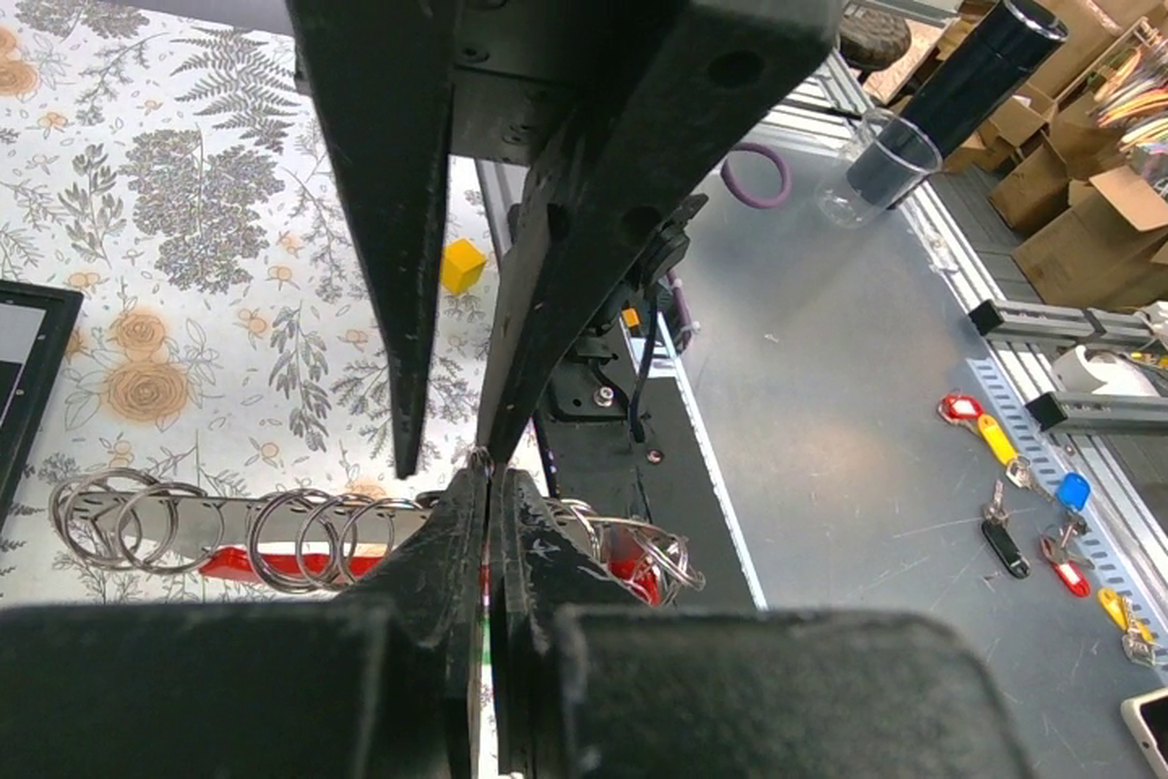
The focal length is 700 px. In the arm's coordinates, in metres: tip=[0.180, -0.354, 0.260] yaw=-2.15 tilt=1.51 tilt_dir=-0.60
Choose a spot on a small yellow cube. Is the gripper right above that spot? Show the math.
Small yellow cube: pixel (463, 260)
Where the gripper would land: (357, 718)
Gap right in the picture ≈ 0.033 m
Gap up in the picture ≈ 0.299 m
Picture right, in the arm's axes = (cos(yaw), sin(yaw)) = (cos(-2.15), sin(-2.15)) = (-0.547, -0.837)
Picture up, in the arm's axes = (-sin(yaw), cos(yaw)) = (0.837, -0.547)
Move = gap right × picture right + gap up × picture up = 0.033 × (-0.547, -0.837) + 0.299 × (0.837, -0.547) = (0.232, -0.191) m
Goal = tip + move = (0.180, -0.354) + (0.232, -0.191) = (0.412, -0.545) m
Length of the move = √(0.232² + (-0.191)²) = 0.301 m
Lined up (within 0.02 m)? 0.301 ≥ 0.02, so no
